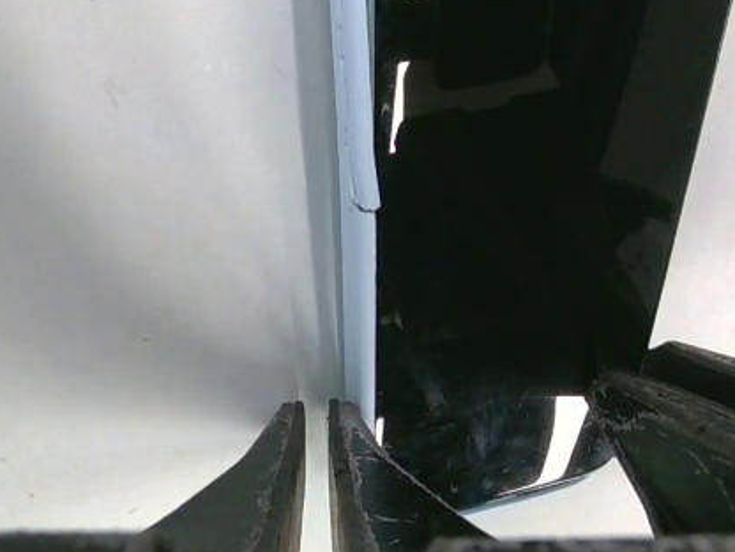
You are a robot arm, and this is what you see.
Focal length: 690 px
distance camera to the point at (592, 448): 0.183 m.
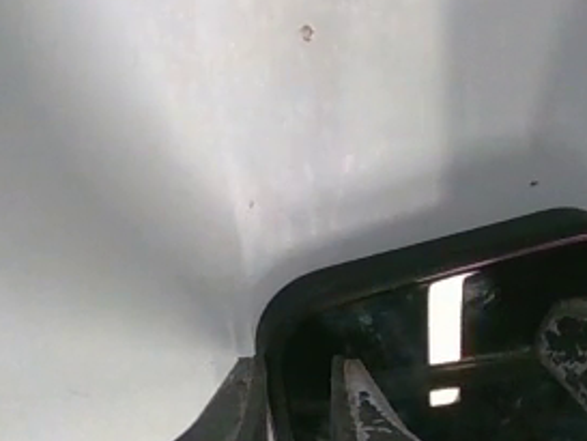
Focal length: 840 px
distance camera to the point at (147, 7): 0.136 m.
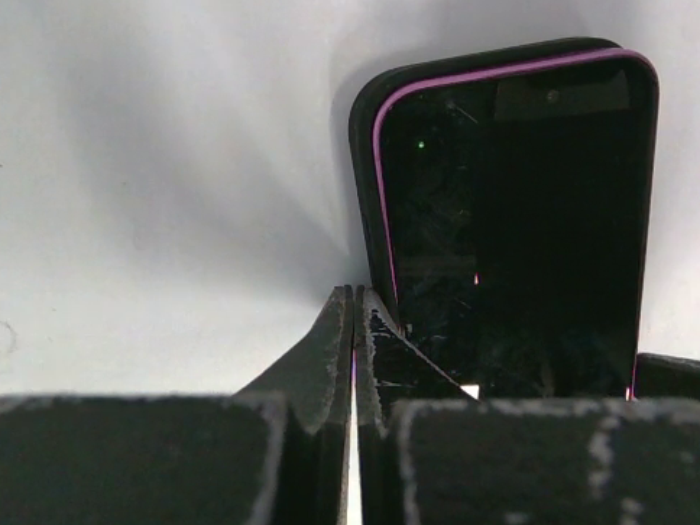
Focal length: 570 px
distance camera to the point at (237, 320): 0.151 m.
